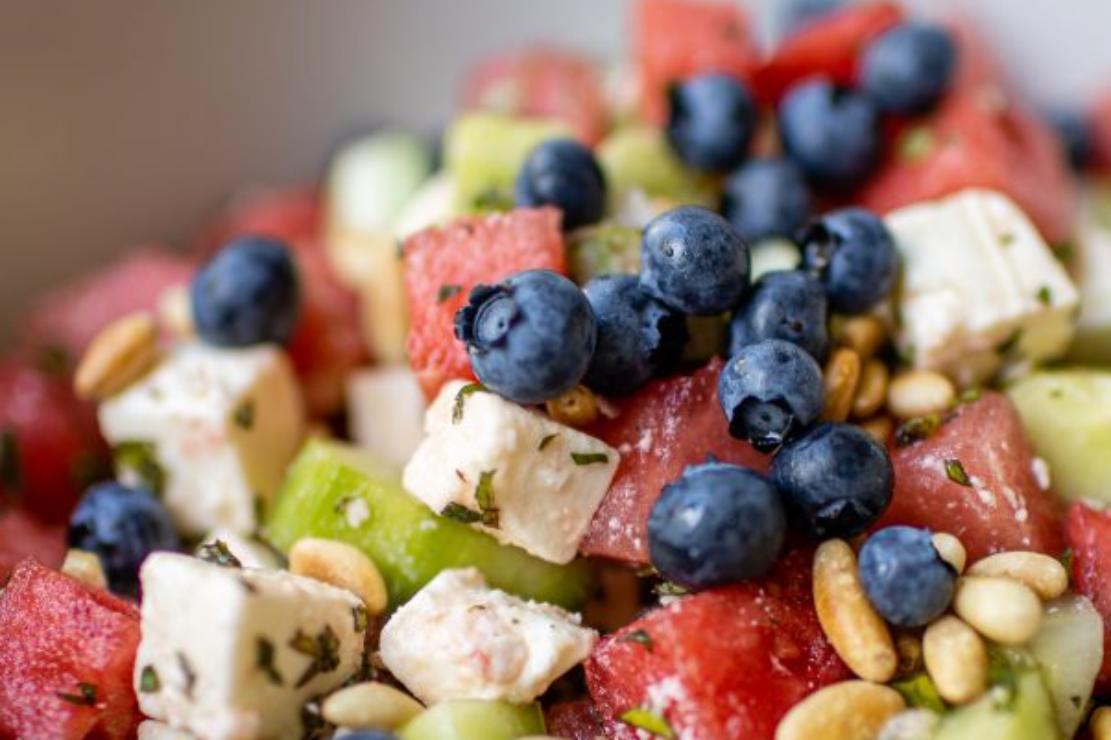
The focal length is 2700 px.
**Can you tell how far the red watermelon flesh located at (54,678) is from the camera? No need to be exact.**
roughly 267 mm

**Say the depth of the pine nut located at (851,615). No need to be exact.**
roughly 268 mm

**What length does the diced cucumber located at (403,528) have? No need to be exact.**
roughly 33 mm

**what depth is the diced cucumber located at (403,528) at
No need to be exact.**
roughly 278 mm

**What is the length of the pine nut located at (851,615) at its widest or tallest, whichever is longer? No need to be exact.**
roughly 15 mm

